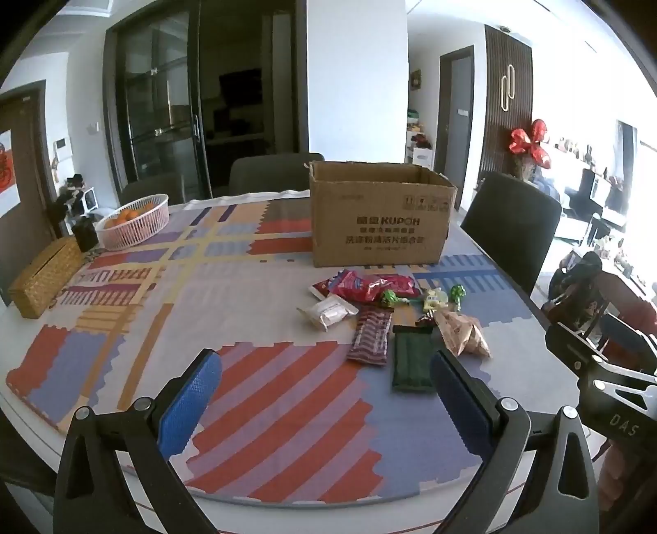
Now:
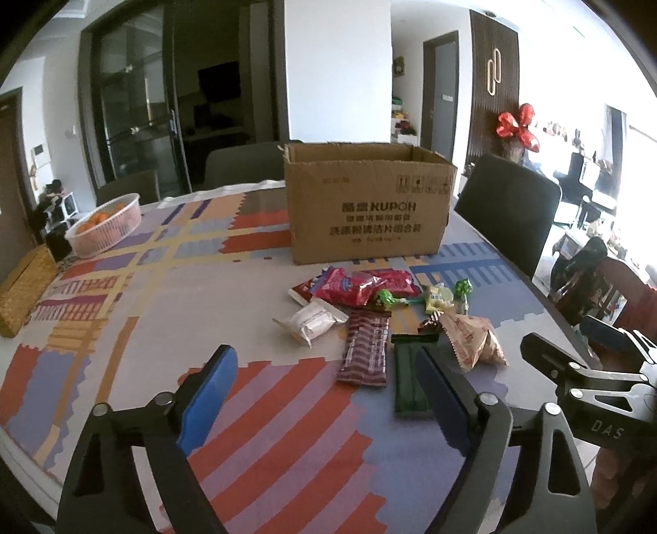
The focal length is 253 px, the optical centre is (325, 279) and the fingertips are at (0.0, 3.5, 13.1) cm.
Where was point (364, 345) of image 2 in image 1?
[370, 333]
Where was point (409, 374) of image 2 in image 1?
[406, 357]
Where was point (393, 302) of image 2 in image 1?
[396, 301]
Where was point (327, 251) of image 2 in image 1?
[343, 256]
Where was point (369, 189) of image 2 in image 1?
[380, 206]
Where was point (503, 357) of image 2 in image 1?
[487, 349]
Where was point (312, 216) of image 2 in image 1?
[331, 226]
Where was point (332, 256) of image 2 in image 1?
[347, 261]
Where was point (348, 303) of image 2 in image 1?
[358, 299]
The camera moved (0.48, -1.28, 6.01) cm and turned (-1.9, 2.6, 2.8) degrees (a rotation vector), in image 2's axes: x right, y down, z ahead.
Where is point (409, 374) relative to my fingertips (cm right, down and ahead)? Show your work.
In image 1: (406, 357)
Lens distortion: too large to triangulate
Depth ≈ 21.2 cm
Right of the camera ≈ 7.7 cm
Down from the camera ≈ 8.7 cm
Offset = (right, down, depth) - fingertips = (7.7, 8.7, 21.2) - (0.0, 3.5, 13.1) = (7.7, 5.2, 8.1) cm
Between the fingers? no
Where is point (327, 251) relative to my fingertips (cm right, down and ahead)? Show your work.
In image 1: (343, 256)
Lens distortion: small
Without the rotation = (343, 256) rotated by (1.9, -2.6, -2.8) degrees = (330, 247)
Disparity in y = 247 - 251 = -4 px, too small to triangulate
Depth ≈ 35.4 cm
Right of the camera = (x - centre x) × depth / focal length = (327 - 325) × 35.4 / 253 = 0.3 cm
Down from the camera = (y - centre y) × depth / focal length = (251 - 279) × 35.4 / 253 = -3.9 cm
Offset = (right, down, depth) - fingertips = (0.3, -3.9, 35.4) - (0.0, 3.5, 13.1) = (0.3, -7.4, 22.3) cm
Between the fingers? no
